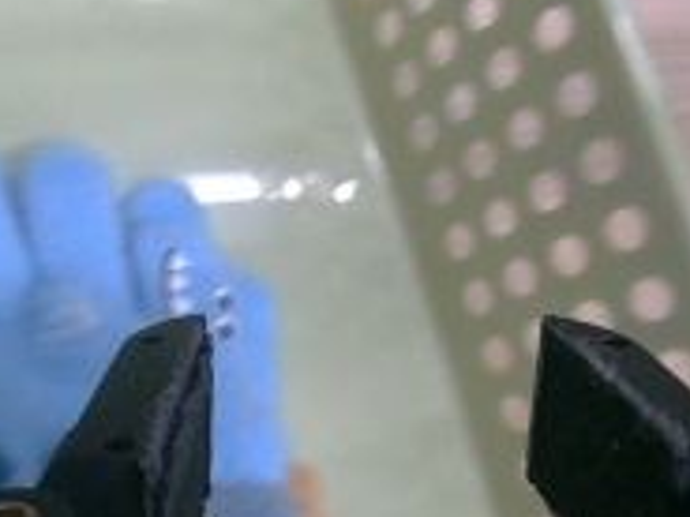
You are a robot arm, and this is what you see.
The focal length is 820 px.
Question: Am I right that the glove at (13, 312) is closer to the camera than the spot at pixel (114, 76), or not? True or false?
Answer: true

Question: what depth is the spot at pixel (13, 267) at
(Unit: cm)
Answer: 16.0 cm

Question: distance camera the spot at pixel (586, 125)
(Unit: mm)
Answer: 174 mm

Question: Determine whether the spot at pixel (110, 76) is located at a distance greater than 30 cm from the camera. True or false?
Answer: false

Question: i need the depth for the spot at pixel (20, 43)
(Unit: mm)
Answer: 196 mm

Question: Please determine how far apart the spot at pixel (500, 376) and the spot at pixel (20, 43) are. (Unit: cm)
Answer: 14.2 cm

